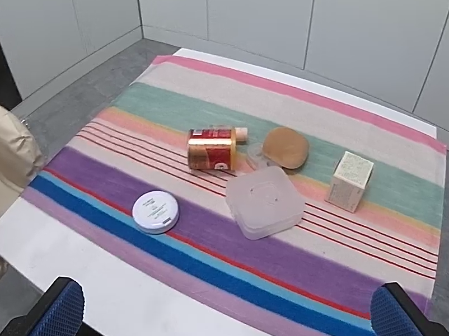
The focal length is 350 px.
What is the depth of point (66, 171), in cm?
46.6
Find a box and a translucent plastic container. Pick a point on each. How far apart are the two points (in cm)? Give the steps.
Box: pixel (352, 173), depth ≈ 39.7 cm
Translucent plastic container: pixel (265, 203), depth ≈ 43.0 cm
Gap across the image ≈ 10.9 cm
Depth gap = 43.0 - 39.7 = 3.3 cm
Total distance = √(gap across the image² + depth gap²) = √(10.9² + 3.3²) = 11.4 cm
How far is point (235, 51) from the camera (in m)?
1.425
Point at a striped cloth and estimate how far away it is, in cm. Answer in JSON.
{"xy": [302, 284], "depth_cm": 36.1}
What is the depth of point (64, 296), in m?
0.095
